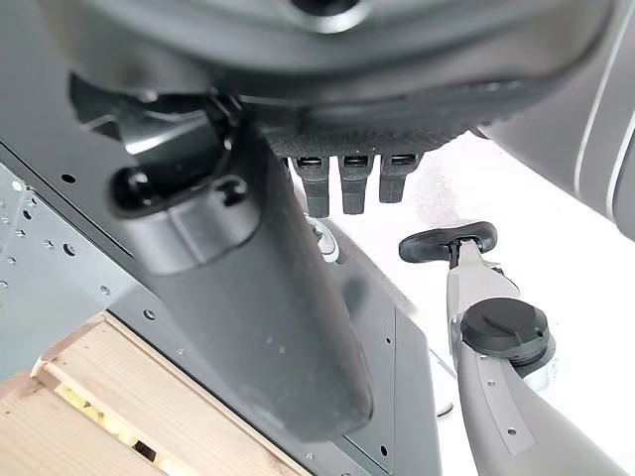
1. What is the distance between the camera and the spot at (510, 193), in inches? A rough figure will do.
approximately 23 inches
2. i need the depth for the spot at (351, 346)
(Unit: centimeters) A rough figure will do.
approximately 8 centimeters
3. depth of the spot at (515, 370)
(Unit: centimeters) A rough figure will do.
approximately 34 centimeters
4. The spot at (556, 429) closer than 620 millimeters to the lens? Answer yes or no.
yes
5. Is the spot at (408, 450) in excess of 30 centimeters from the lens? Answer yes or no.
yes
